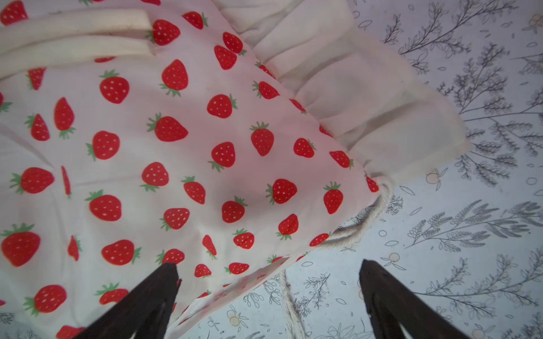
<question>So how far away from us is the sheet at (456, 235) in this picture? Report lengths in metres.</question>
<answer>0.166 m</answer>
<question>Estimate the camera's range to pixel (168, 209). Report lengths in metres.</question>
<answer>0.135 m</answer>
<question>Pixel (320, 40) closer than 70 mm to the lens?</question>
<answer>Nope</answer>
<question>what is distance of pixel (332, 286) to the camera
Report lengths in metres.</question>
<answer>0.188 m</answer>
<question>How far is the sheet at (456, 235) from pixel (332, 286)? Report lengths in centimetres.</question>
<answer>11.6 cm</answer>
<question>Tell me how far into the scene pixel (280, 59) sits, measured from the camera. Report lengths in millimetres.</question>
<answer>168 mm</answer>
